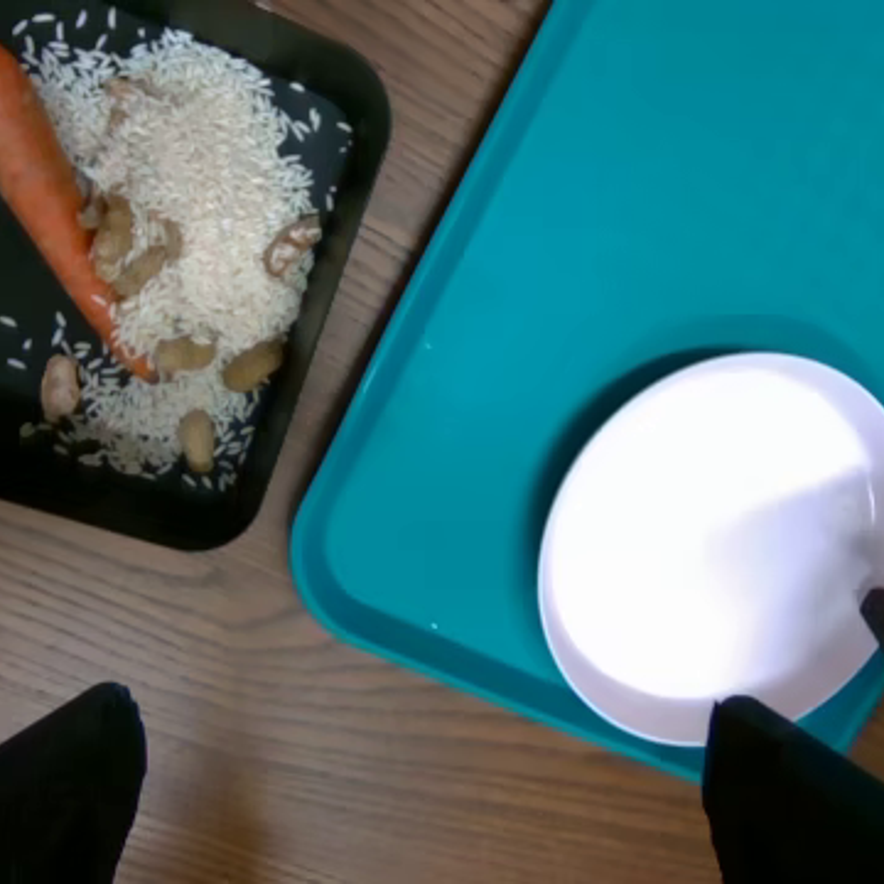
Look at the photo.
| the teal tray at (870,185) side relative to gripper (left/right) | Right |
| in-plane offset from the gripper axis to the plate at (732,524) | 142mm right and 123mm down |
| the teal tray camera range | 348mm |
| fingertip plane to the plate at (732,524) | 244mm |
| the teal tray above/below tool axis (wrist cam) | 21mm up |
